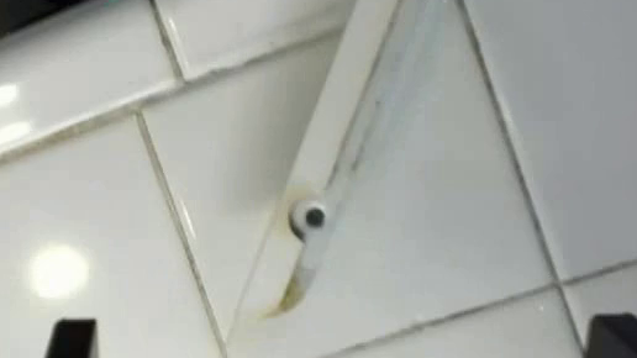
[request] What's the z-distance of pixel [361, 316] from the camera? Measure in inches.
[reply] Approximately 12.3 in.
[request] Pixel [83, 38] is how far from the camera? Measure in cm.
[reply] Roughly 31.1 cm.
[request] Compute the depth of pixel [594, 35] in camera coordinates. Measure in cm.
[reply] About 30.6 cm from the camera.
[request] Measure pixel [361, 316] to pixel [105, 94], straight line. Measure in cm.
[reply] 11.7 cm or so.
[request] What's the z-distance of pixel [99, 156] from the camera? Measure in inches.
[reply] 12.4 in or so.
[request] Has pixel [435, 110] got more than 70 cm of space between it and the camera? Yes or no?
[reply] No.
